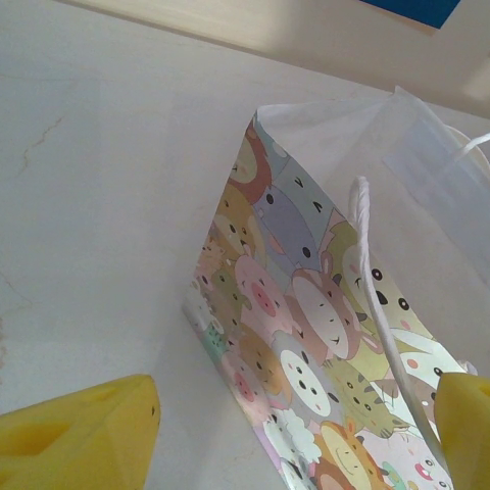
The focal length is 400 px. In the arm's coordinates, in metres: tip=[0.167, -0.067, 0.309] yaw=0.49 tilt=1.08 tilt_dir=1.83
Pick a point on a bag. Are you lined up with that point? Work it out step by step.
Bag: at (277, 308)
Going straight down, the gripper lands at: (157, 475)
Gap right in the image: about 0.042 m
Gap up in the image: about 0.084 m
Image right, in the arm's axes = (cos(yaw), sin(yaw)) = (cos(0.49), sin(0.49)) = (0.882, 0.471)
Image up, in the arm's axes = (-sin(yaw), cos(yaw)) = (-0.471, 0.882)
Move = gap right * image right + gap up * image up = 0.042 * (0.882, 0.471) + 0.084 * (-0.471, 0.882) = (-0.003, 0.094) m
Goal = tip + move = (0.167, -0.067) + (-0.003, 0.094) = (0.164, 0.027) m
Distance to move = sqrt((-0.003)^2 + 0.094^2) = 0.094 m
Lined up (within 0.02 m)? 0.094 >= 0.02, so no
